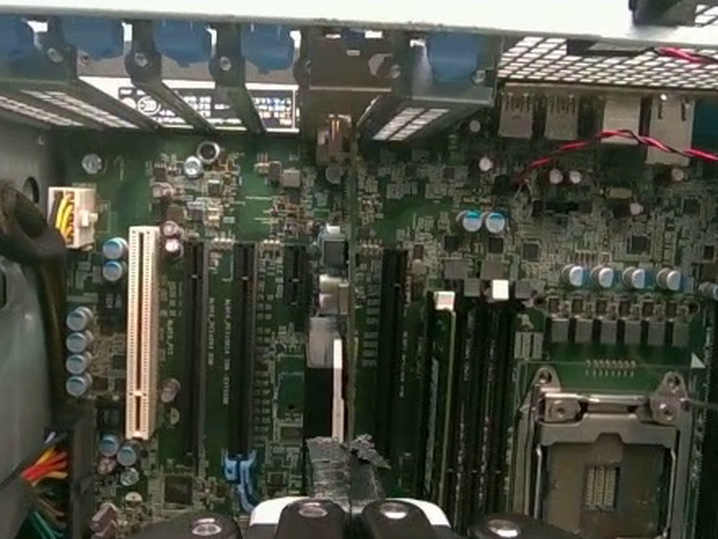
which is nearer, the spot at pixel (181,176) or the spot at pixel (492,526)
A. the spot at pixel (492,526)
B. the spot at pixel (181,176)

A

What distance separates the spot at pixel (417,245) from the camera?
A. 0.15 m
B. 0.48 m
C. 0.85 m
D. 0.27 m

D

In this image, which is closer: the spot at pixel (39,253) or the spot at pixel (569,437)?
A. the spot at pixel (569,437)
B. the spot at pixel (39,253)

B

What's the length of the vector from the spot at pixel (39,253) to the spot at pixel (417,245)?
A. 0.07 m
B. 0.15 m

B

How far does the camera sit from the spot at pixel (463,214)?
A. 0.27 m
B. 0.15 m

A

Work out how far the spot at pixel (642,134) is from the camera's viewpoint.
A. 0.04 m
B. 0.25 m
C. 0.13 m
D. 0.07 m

B

